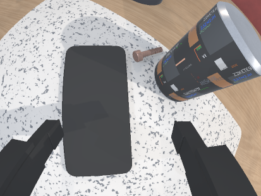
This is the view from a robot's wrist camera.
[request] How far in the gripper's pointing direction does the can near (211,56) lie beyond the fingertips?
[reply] 0.6 centimeters
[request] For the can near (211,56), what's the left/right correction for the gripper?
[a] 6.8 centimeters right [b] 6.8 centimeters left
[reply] a
